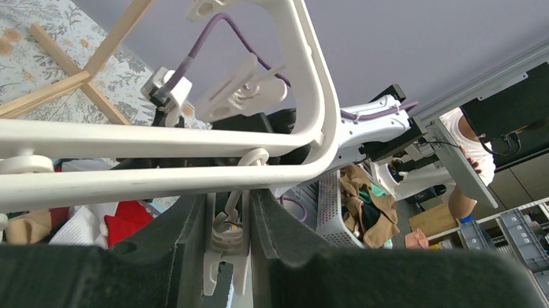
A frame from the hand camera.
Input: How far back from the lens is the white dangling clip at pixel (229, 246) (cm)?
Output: Approximately 13.2 cm.
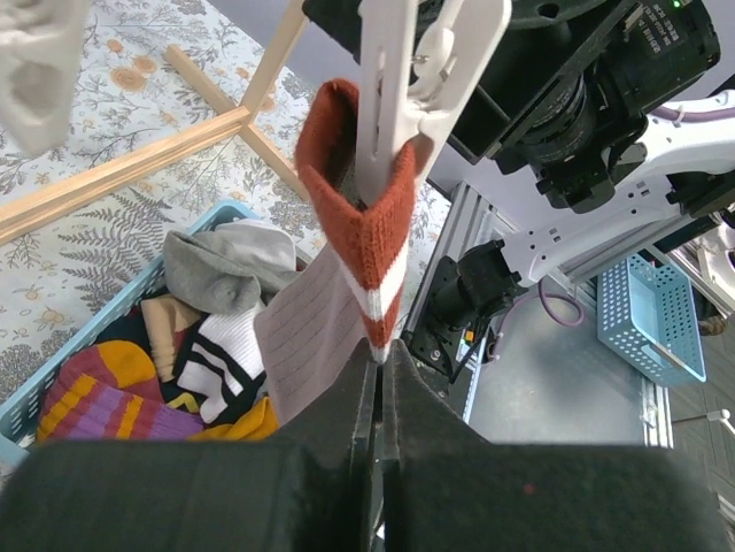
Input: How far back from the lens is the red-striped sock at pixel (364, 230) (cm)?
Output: Approximately 9.0 cm.
